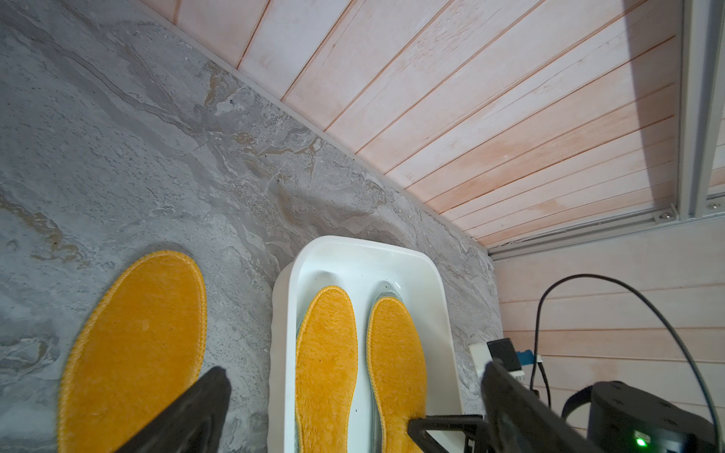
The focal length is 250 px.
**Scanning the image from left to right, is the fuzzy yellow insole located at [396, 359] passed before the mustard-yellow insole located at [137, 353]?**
no

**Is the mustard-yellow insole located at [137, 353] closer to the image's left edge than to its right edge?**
yes

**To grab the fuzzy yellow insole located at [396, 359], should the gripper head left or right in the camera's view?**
right

